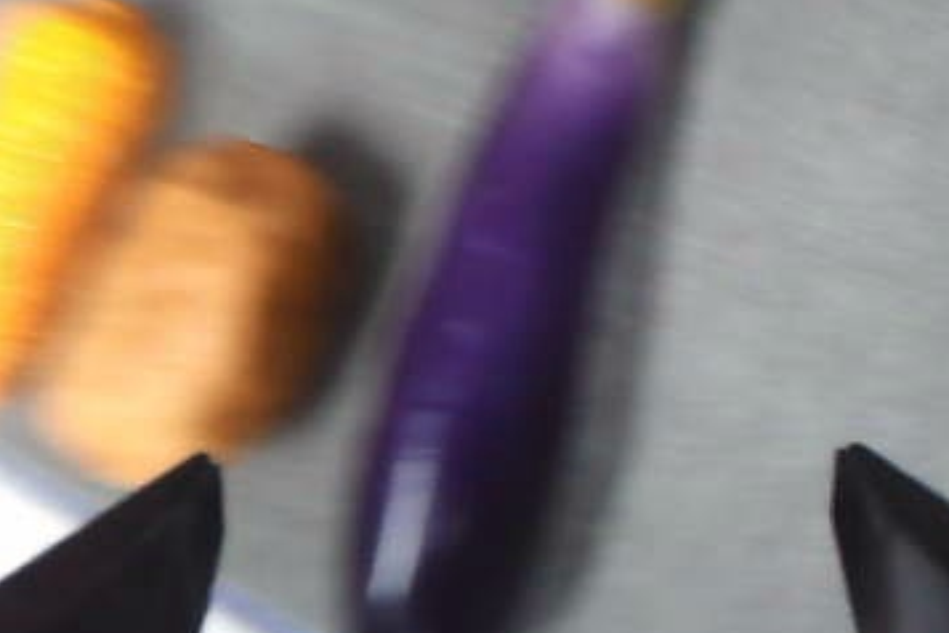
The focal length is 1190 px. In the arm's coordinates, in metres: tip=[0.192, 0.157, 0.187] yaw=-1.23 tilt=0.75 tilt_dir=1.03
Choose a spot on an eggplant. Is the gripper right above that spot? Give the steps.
Eggplant: at (519, 269)
Where the gripper would land: (908, 460)
Error right in the picture ≈ -0.077 m
Error up in the picture ≈ 0.041 m
Picture right, in the arm's axes = (cos(yaw), sin(yaw)) = (cos(-1.23), sin(-1.23)) = (0.334, -0.942)
Picture up, in the arm's axes = (-sin(yaw), cos(yaw)) = (0.942, 0.334)
Move = error right · picture right + error up · picture up = -0.077 · (0.334, -0.942) + 0.041 · (0.942, 0.334) = (0.013, 0.086) m
Goal = tip + move = (0.192, 0.157) + (0.013, 0.086) = (0.205, 0.243) m
Length of the move = √(0.013² + 0.086²) = 0.087 m
Lined up (within 0.02 m)? 0.087 ≥ 0.02, so no
